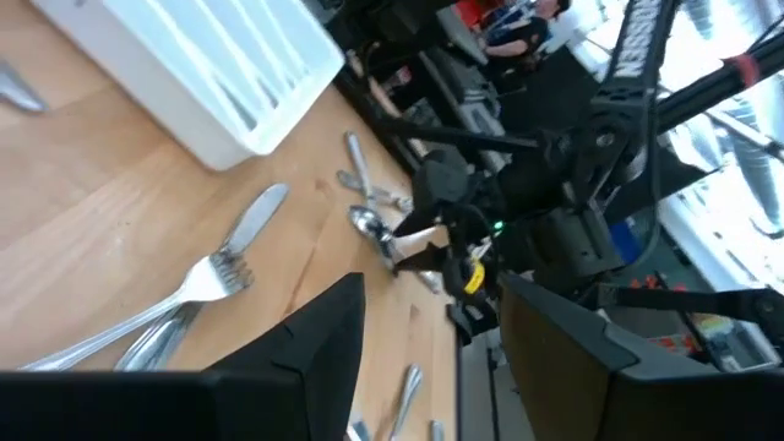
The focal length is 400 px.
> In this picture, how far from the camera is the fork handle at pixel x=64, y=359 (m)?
0.175
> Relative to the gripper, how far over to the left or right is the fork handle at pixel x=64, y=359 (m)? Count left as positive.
0.158
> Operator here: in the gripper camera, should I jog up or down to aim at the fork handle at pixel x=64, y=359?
down
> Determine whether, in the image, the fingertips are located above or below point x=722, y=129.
below
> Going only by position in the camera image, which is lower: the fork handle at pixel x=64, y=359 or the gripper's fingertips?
the fork handle at pixel x=64, y=359
